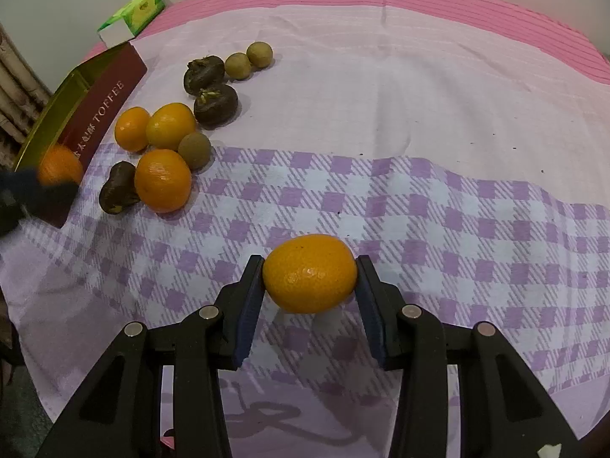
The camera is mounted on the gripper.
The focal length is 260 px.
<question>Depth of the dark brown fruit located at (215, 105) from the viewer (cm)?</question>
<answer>The depth is 17.7 centimeters.</answer>
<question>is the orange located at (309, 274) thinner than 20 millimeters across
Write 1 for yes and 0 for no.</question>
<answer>0</answer>
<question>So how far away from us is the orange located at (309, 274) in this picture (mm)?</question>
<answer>97 millimeters or so.</answer>
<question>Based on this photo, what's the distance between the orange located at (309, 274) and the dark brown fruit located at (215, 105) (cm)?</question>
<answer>Estimated: 14.4 centimeters.</answer>
